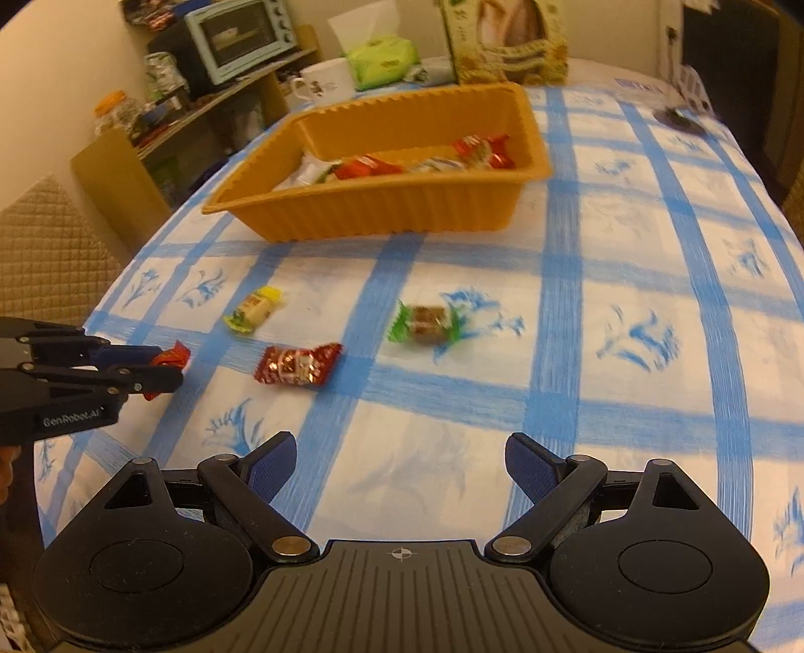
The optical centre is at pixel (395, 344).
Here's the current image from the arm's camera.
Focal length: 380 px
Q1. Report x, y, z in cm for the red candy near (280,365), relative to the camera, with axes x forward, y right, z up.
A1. 21.9, -7.3, -1.1

